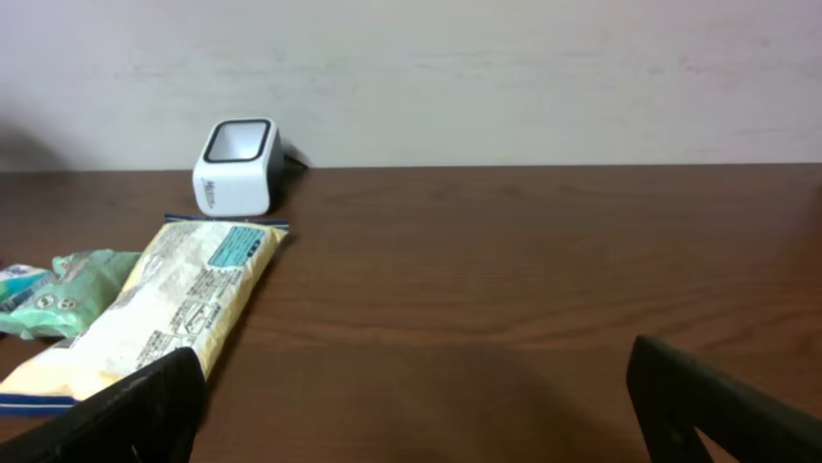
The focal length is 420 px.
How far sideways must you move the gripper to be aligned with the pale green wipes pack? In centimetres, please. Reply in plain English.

Should be 27.0 cm to the left.

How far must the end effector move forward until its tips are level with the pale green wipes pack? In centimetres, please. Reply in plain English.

Roughly 20.1 cm ahead of the tips.

